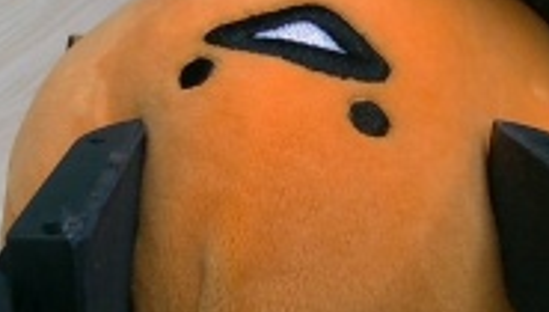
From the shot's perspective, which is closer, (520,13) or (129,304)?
(129,304)

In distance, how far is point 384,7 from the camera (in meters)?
0.10

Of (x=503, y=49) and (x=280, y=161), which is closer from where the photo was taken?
(x=280, y=161)

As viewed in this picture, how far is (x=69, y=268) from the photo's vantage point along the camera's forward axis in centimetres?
6.5

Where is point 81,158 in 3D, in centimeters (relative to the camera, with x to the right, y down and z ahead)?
(-2.4, 0.0, 8.1)

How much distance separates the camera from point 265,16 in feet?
0.33

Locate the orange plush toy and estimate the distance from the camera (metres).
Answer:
(301, 200), 0.084 metres

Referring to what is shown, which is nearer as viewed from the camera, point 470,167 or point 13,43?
point 470,167

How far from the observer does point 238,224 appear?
0.272ft

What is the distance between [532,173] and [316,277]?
31mm

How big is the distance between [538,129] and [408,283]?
0.04 meters

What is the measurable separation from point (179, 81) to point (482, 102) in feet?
0.15

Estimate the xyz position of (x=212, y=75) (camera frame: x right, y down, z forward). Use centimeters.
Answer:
(-0.9, -1.2, 9.2)

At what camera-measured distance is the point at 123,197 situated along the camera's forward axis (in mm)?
79

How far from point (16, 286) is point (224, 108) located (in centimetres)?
3.6

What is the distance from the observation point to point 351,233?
84 mm

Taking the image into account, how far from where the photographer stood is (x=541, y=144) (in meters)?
0.09

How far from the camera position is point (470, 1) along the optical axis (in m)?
0.11
